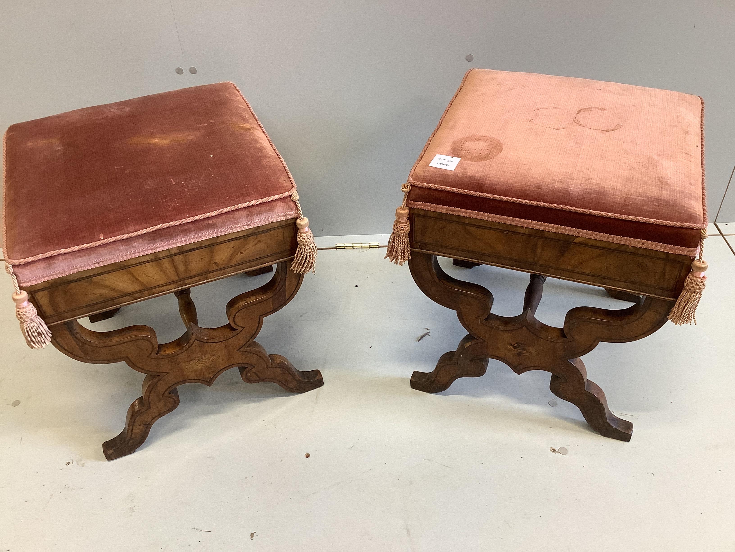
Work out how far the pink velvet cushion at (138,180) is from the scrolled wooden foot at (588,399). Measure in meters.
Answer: 0.84 meters
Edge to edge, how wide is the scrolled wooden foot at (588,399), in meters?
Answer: 0.05 meters
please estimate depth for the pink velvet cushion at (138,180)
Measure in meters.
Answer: 1.28 meters
